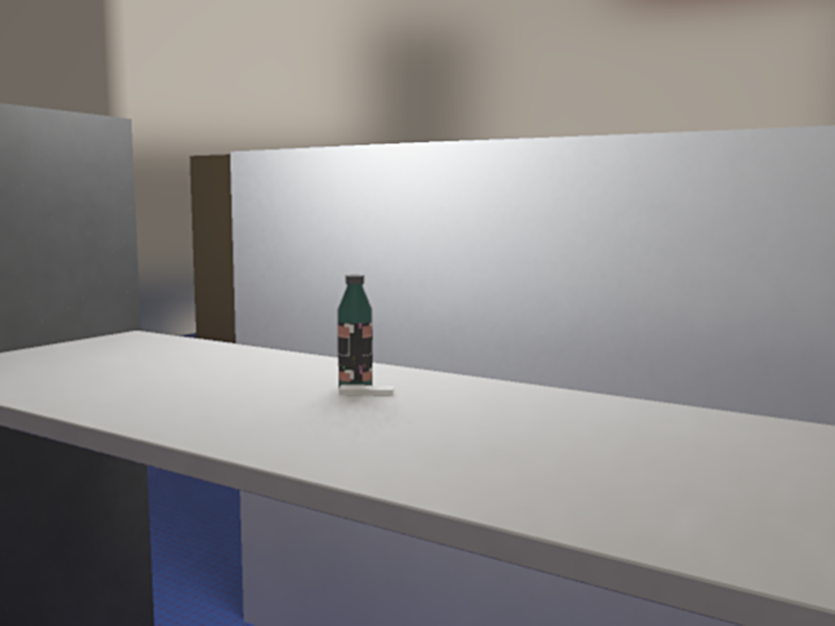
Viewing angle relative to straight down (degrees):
82
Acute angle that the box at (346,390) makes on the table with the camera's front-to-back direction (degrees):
86
